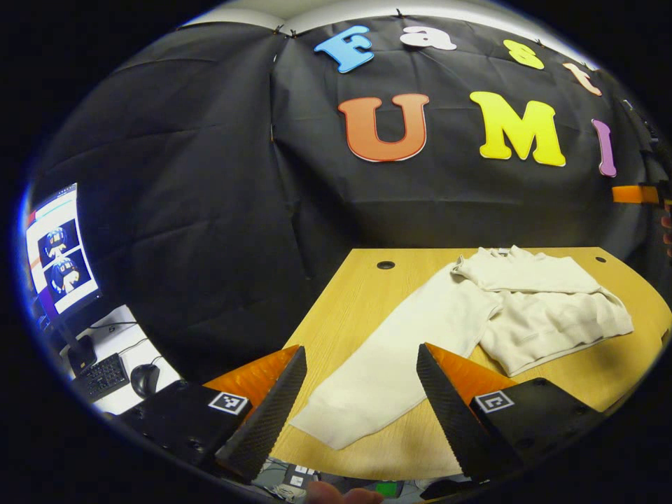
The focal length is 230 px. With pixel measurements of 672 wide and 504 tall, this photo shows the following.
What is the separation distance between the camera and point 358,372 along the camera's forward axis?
26.7 cm

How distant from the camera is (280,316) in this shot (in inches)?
32.61

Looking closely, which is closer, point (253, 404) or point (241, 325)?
point (253, 404)

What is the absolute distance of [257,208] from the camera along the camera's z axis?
72.1cm

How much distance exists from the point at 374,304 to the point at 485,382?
37.0 cm

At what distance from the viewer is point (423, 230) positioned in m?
0.705

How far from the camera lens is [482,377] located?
0.251 ft

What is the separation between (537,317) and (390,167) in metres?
0.629

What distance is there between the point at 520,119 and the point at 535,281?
0.591 metres

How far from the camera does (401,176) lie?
665 millimetres

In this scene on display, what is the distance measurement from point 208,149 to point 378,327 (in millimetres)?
733

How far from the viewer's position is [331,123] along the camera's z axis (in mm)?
665

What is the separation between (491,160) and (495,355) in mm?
633

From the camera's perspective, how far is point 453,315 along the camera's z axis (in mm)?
337

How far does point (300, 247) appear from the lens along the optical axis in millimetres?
851

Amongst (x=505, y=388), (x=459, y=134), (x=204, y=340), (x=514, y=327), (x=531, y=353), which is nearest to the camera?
(x=505, y=388)

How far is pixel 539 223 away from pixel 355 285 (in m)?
0.672

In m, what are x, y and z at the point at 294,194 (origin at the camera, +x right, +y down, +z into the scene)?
(-0.156, -0.235, 0.787)

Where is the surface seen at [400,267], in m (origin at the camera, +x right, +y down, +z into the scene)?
(0.177, 0.049, 0.594)

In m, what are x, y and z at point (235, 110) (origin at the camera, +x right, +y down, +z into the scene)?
(-0.372, -0.555, 0.572)

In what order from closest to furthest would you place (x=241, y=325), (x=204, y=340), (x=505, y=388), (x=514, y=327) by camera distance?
(x=505, y=388)
(x=514, y=327)
(x=204, y=340)
(x=241, y=325)

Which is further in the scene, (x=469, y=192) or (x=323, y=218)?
(x=323, y=218)

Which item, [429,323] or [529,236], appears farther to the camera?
[529,236]
